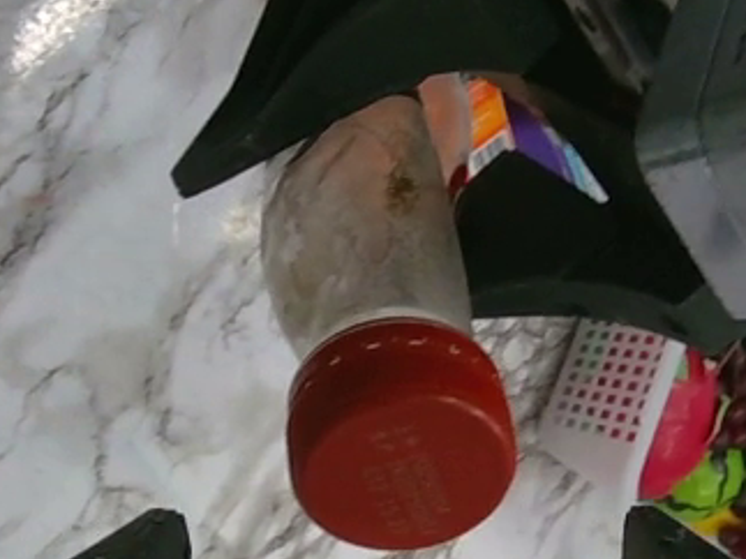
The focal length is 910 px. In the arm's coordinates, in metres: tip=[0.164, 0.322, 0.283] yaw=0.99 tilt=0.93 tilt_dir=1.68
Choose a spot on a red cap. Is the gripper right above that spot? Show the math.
Red cap: pixel (403, 451)
Going straight down, the gripper lands at: (357, 511)
Error right in the image ~ 0.003 m
Error up in the image ~ 0.012 m
Image right, in the arm's axes = (cos(yaw), sin(yaw)) = (cos(0.99), sin(0.99)) = (0.549, 0.836)
Image up, in the arm's axes = (-sin(yaw), cos(yaw)) = (-0.836, 0.549)
Move = error right * image right + error up * image up = 0.003 * (0.549, 0.836) + 0.012 * (-0.836, 0.549) = (-0.008, 0.009) m
New position = tip + move = (0.164, 0.322) + (-0.008, 0.009) = (0.156, 0.331) m
Distance to move = sqrt((-0.008)**2 + 0.009**2) = 0.012 m
Lined up (within 0.02 m)? 0.012 < 0.02, so yes
